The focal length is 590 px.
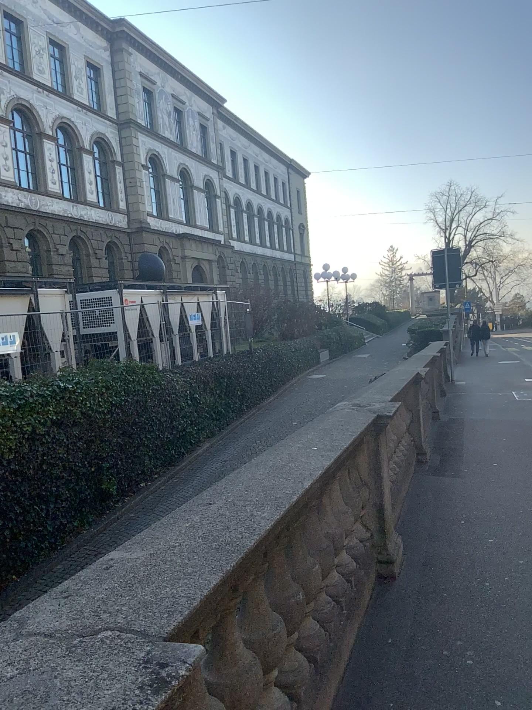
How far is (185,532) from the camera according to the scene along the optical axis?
1502 mm

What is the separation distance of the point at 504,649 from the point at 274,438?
1501 mm

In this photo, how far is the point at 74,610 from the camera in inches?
43.0

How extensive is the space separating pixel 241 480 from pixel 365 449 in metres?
1.88

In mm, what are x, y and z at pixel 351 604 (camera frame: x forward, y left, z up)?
(3039, -449, -1326)

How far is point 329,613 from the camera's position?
2.69 m

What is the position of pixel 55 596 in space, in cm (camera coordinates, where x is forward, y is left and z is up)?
(117, 41, -49)

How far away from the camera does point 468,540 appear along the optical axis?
13.8 feet

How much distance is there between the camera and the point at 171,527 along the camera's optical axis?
5.05 ft

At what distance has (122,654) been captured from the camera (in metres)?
0.96

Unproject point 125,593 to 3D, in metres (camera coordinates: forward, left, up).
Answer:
(1.17, 0.28, -0.49)

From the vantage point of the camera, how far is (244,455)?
8.36ft

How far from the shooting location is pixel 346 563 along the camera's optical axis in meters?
3.06

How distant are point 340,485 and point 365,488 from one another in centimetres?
81

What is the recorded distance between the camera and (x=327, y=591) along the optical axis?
2.74 m
